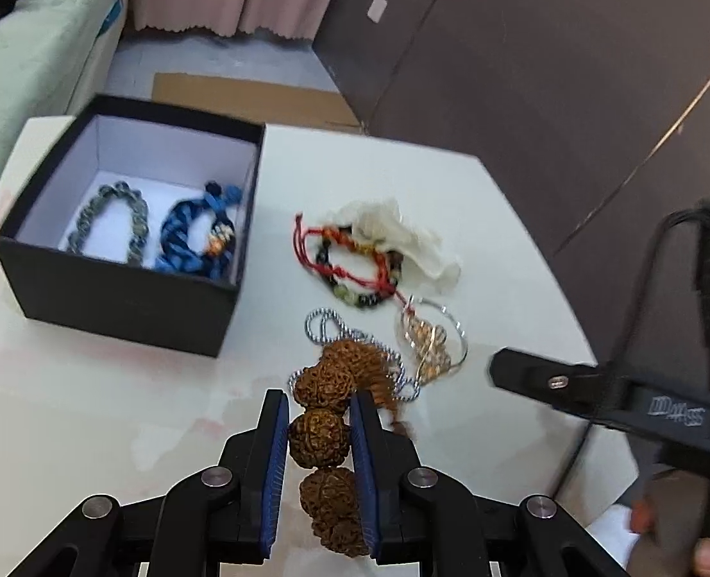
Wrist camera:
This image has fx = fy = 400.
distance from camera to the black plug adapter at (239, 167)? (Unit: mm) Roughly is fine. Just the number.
Not in frame
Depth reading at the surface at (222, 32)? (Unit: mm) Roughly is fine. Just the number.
1240
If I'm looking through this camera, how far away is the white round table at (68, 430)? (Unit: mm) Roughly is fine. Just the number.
126
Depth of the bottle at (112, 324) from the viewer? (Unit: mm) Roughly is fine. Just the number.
Not in the image
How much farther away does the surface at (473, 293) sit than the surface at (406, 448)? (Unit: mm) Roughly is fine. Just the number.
192
